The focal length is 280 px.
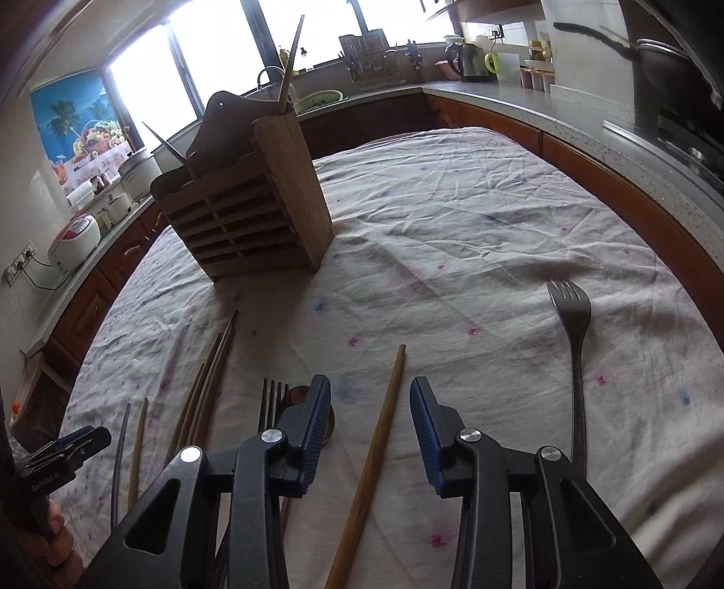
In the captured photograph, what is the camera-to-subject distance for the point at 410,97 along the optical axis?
0.980 meters

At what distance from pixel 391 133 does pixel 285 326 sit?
4.152ft

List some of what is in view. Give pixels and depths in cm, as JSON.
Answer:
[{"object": "brown wooden chopstick", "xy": [385, 408], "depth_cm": 14.2}, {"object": "silver fork", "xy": [573, 326], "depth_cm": 13.2}]

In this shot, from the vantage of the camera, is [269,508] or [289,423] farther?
[289,423]

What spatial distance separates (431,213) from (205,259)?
23.9 cm

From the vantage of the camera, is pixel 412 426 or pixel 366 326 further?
pixel 366 326

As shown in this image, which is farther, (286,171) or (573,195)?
(573,195)

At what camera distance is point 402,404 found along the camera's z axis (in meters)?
0.143

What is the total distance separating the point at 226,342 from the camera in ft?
0.679

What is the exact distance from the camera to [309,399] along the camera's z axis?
3.92 inches

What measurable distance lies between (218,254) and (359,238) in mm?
142

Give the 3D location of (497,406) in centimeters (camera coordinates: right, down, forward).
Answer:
(6.7, 4.9, 12.7)

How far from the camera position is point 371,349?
172 mm

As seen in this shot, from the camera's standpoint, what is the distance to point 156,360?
0.220 metres

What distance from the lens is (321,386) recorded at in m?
0.107

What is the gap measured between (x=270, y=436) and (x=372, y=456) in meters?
0.068

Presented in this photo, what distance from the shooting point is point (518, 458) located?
0.069 meters

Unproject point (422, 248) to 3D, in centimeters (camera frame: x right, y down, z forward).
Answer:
(4.5, -5.1, 22.3)
